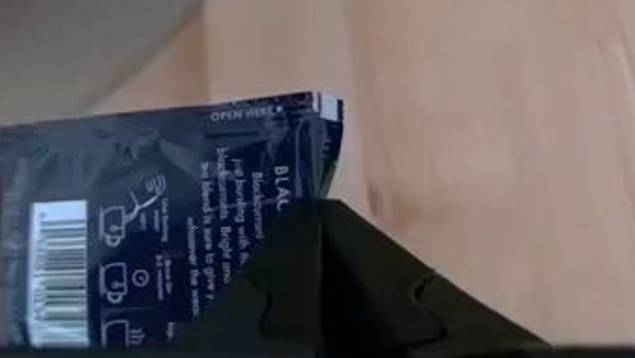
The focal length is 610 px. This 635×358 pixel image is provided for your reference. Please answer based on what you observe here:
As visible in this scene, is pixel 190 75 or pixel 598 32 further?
pixel 598 32

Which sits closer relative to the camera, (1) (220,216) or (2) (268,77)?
(1) (220,216)

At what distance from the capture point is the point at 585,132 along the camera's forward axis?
0.199m

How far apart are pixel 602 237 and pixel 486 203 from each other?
0.118 feet

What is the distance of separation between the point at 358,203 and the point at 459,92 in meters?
0.050

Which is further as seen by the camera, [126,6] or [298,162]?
[126,6]

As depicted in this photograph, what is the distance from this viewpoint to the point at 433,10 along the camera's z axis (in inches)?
7.97

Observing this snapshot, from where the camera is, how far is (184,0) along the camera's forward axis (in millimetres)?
190

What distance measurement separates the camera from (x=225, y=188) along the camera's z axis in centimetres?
10.8

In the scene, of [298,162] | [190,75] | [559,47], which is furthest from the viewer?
[559,47]

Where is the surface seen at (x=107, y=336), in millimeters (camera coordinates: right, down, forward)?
(-39, 29, 111)

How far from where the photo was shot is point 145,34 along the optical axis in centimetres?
18.5

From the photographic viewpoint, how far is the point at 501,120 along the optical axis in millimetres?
196

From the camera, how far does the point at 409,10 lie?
0.660 ft

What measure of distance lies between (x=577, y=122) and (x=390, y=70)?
62mm

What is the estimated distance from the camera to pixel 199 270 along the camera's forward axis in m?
0.107

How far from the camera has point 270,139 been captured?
10.7 centimetres

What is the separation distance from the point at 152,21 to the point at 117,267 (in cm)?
10.2

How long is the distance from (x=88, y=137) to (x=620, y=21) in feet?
0.599

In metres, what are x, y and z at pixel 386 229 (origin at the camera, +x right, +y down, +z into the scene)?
(0.020, 0.014, 0.181)

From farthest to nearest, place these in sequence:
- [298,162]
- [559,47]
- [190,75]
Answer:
[559,47] > [190,75] > [298,162]

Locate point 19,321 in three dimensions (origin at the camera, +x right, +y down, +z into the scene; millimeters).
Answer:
(-58, 28, 116)

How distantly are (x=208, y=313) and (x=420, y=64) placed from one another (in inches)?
5.77
